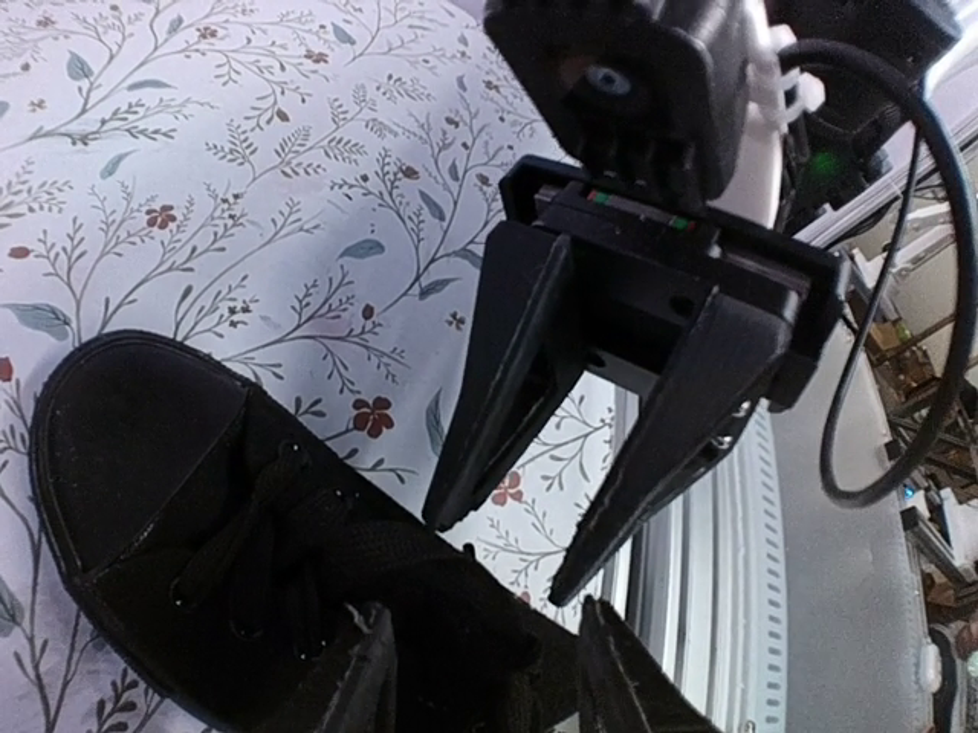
### Moving right, would the gripper be retreating from the shoe at pixel 272,594?
1: Yes
2: No
1

### So in this frame, is the gripper off to the left or the right of the floral cloth at pixel 255,182?
1: left
2: right
2

### is the floral cloth at pixel 255,182 closer to the camera than the shoe at pixel 272,594 or farther? choose one please
1: farther
2: closer
1

### Up or down in the image: which way must the floral cloth at pixel 255,182 move to reach the shoe at pixel 272,594?
1: up
2: down
2

